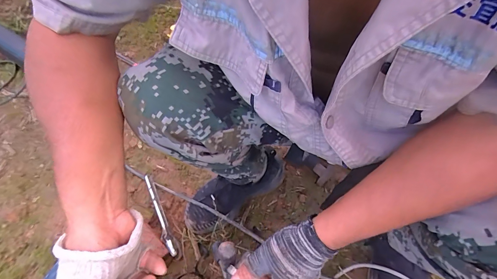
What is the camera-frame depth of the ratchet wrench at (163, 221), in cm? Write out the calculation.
Edges: (144, 177), (176, 257)
True span across the view ≈ 20.9 cm
Apparent span = √((176 − 144)² + (257 − 177)²) = 86 px
Focal length ≈ 290 px
Depth = focal length × true span ÷ apparent span = 290 × 20.9 ÷ 86 = 70.5 cm
